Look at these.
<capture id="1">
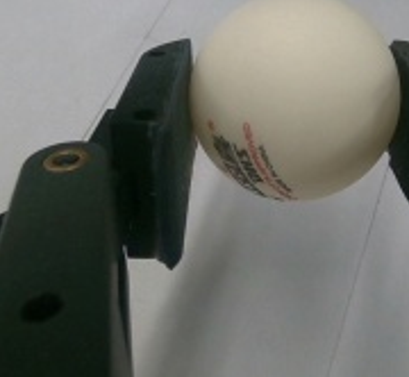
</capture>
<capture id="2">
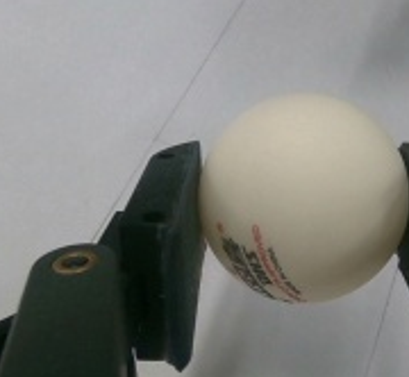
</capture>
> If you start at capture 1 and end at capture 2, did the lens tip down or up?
up
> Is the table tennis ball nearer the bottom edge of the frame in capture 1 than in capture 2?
no
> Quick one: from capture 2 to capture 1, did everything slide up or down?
up
